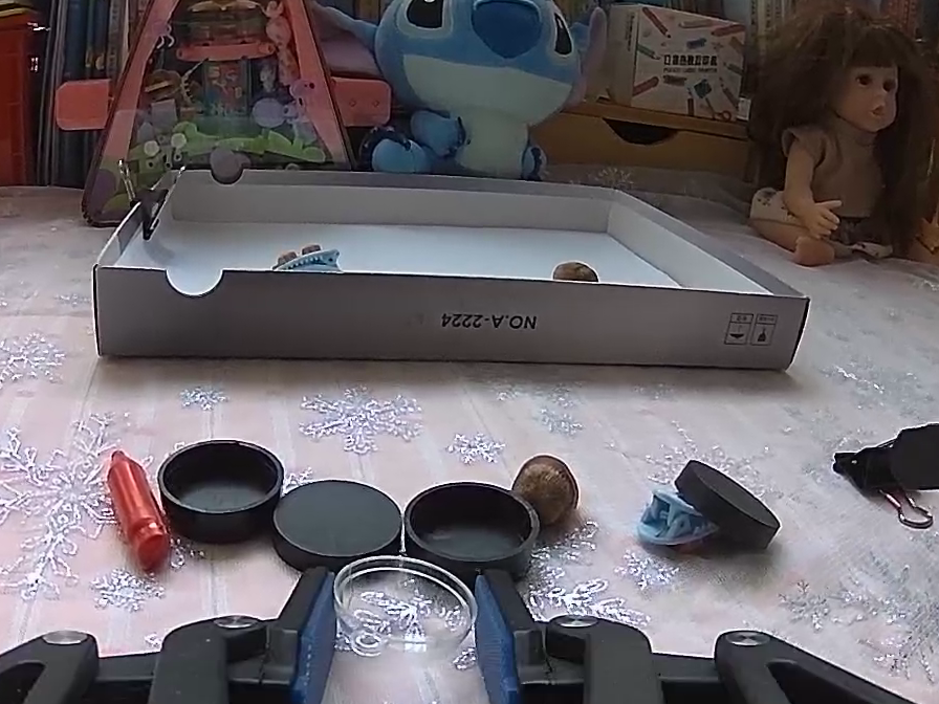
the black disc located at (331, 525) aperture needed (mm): 32
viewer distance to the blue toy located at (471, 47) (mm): 479
